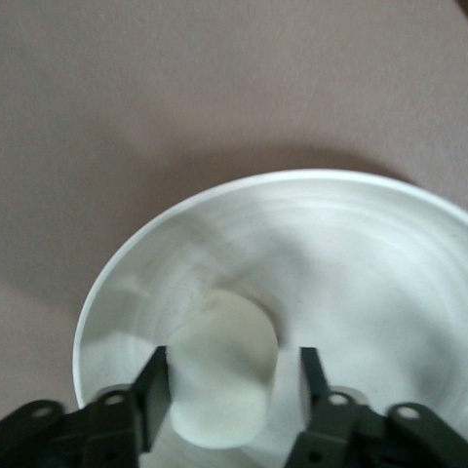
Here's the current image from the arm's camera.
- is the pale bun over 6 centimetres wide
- no
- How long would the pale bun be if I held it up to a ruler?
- I'd guess 6.1 centimetres.
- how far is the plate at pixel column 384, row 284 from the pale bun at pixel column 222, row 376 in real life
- My estimate is 7.8 centimetres.
